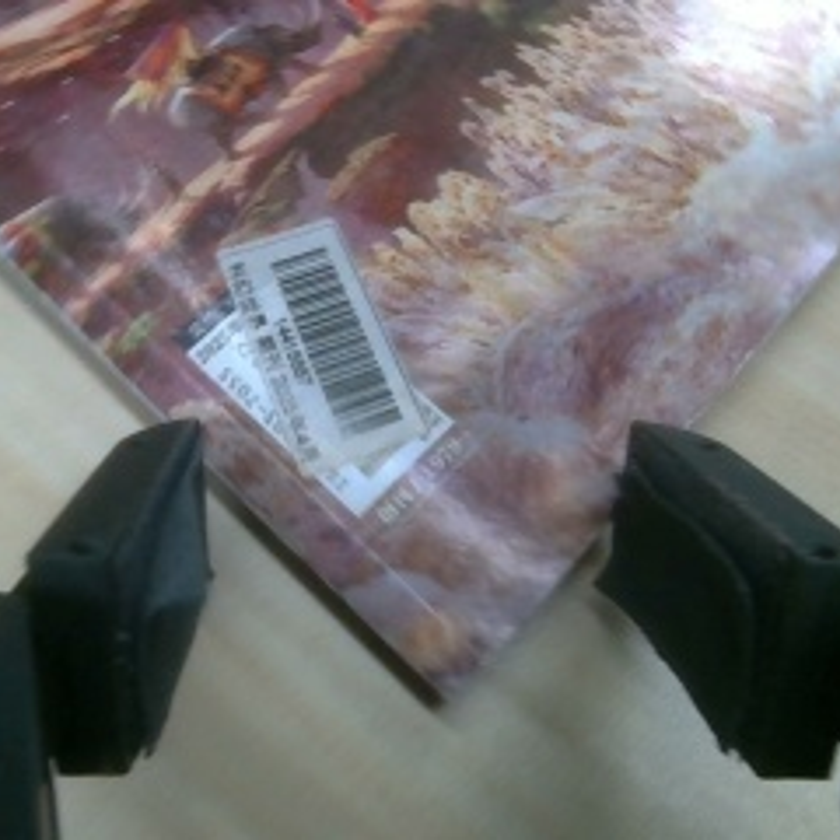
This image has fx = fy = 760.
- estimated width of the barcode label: 0.019 m
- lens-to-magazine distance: 0.124 m
